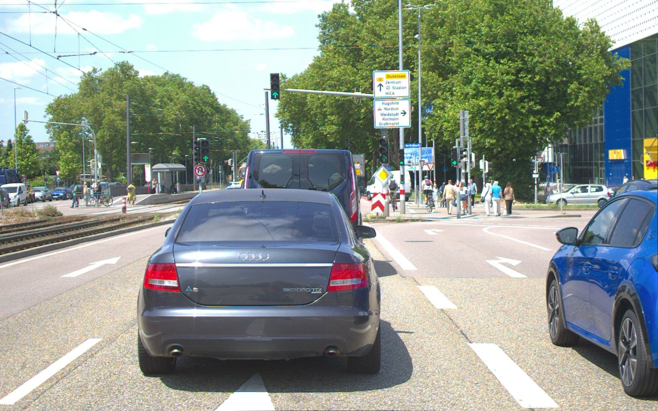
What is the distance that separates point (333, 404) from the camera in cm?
798

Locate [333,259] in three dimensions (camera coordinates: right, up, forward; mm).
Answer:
(49, -405, 8199)

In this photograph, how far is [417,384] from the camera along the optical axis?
863 centimetres

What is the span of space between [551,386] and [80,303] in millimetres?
7404

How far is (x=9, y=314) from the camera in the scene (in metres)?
13.2

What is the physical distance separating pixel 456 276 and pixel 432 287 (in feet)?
7.42

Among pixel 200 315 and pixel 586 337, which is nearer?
pixel 200 315

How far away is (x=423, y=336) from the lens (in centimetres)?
1141

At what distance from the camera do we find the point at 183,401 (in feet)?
26.5

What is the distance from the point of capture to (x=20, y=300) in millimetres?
14866

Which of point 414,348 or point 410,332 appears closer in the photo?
point 414,348

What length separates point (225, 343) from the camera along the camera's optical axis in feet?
26.4

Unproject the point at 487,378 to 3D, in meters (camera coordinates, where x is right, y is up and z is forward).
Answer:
(1.24, -1.36, 9.06)

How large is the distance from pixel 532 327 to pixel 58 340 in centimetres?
482

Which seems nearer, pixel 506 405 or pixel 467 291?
pixel 506 405

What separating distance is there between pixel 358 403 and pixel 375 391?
17.5 inches

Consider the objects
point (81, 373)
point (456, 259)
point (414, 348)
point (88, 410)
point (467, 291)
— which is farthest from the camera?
point (456, 259)

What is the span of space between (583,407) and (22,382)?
4.10m

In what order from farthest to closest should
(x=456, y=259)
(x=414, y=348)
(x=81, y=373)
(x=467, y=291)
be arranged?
(x=456, y=259), (x=467, y=291), (x=414, y=348), (x=81, y=373)

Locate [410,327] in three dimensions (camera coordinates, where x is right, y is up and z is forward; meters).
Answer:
(0.86, -1.28, 11.97)

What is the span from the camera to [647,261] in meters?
8.22

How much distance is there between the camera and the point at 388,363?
8851mm

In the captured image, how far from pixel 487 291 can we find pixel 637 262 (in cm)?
780
